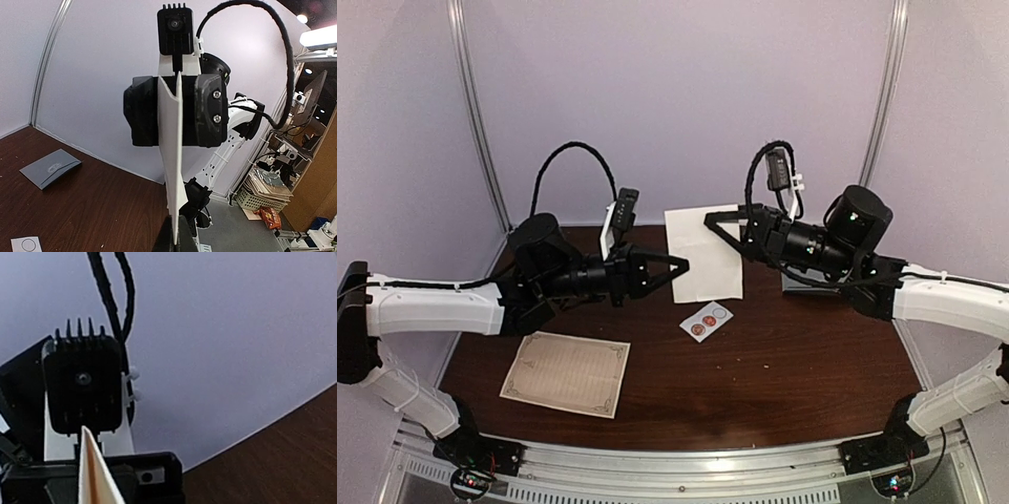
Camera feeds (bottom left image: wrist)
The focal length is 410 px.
> Checking: how far is the spot at (134, 333) from my camera right now? Round it.
73 cm
> how far is the spot at (31, 445) from the spot at (74, 347) in real life
Round it.
15 cm
> Is the spot at (31, 445) less than 50 cm out from the lens?
Yes
> Is the spot at (74, 347) further back in the scene than the spot at (159, 414)?
No
> Looking at this photo, what's the depth of the spot at (309, 330)? Round it.
83 cm
> Camera distance of the spot at (261, 343)? Round it.
81 cm
